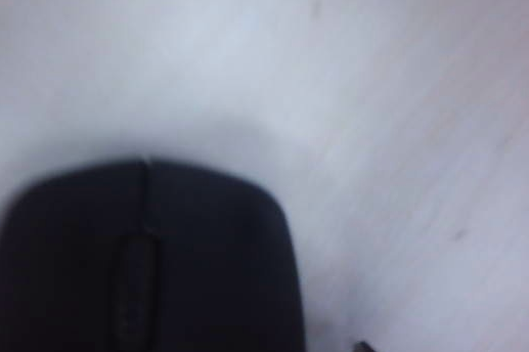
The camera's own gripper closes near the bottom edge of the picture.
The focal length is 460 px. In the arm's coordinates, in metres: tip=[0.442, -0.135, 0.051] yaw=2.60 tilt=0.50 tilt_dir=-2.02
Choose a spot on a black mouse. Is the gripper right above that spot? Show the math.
Black mouse: pixel (148, 284)
Spot straight below the gripper: (173, 348)
Error right in the image ≈ -0.005 m
Error up in the image ≈ 0.014 m
Image right, in the arm's axes = (cos(yaw), sin(yaw)) = (cos(2.60), sin(2.60)) = (-0.857, 0.516)
Image up, in the arm's axes = (-sin(yaw), cos(yaw)) = (-0.516, -0.857)
Move = error right · image right + error up · image up = -0.005 · (-0.857, 0.516) + 0.014 · (-0.516, -0.857) = (-0.003, -0.015) m
Target = tip + move = (0.442, -0.135) + (-0.003, -0.015) = (0.439, -0.150) m
Length of the move = √((-0.003)² + (-0.015)²) = 0.015 m
Lined up (within 0.02 m)? 0.015 < 0.02, so yes
